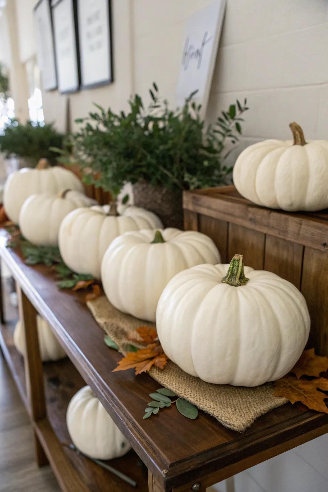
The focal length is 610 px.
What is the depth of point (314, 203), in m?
1.096
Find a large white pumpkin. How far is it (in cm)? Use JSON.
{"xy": [232, 324], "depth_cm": 100.6}
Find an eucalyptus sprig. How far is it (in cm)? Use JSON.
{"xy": [168, 402], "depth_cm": 101.1}
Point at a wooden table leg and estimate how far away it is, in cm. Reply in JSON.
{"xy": [33, 370], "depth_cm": 173.2}
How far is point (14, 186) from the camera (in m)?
2.051
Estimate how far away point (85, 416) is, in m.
1.570
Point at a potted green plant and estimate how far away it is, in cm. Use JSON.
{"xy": [157, 151], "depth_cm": 144.4}
